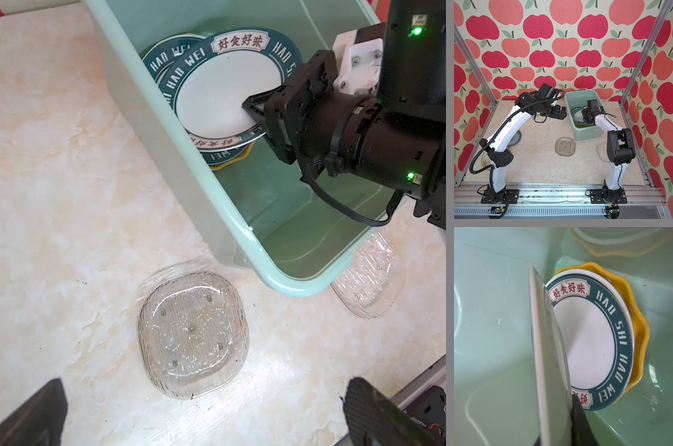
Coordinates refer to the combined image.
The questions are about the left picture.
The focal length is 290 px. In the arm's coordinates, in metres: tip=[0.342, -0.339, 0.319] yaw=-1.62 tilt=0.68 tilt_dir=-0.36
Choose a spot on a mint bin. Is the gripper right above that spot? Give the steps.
Mint bin: at (291, 288)
Spot straight below the gripper: (150, 310)
Error right in the picture ≈ 0.101 m
Error up in the picture ≈ 0.028 m
Picture right, in the arm's axes = (cos(yaw), sin(yaw)) = (cos(-1.62), sin(-1.62)) = (-0.049, -0.999)
Picture up, in the arm's axes = (-sin(yaw), cos(yaw)) = (0.999, -0.049)
Move = error right × picture right + error up × picture up = 0.101 × (-0.049, -0.999) + 0.028 × (0.999, -0.049) = (0.023, -0.102) m
Target = tip + move = (0.342, -0.339) + (0.023, -0.102) = (0.365, -0.441) m
Length of the move = √(0.023² + (-0.102)²) = 0.105 m
Lined up (within 0.02 m)? 0.105 ≥ 0.02, so no
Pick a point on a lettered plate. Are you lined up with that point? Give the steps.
Lettered plate: at (220, 103)
Spot straight below the gripper: (150, 310)
Error right in the picture ≈ 0.073 m
Error up in the picture ≈ 0.236 m
Picture right, in the arm's axes = (cos(yaw), sin(yaw)) = (cos(-1.62), sin(-1.62)) = (-0.049, -0.999)
Picture up, in the arm's axes = (-sin(yaw), cos(yaw)) = (0.999, -0.049)
Move = error right × picture right + error up × picture up = 0.073 × (-0.049, -0.999) + 0.236 × (0.999, -0.049) = (0.232, -0.084) m
Target = tip + move = (0.342, -0.339) + (0.232, -0.084) = (0.574, -0.423) m
Length of the move = √(0.232² + (-0.084)²) = 0.247 m
Lined up (within 0.02 m)? 0.247 ≥ 0.02, so no
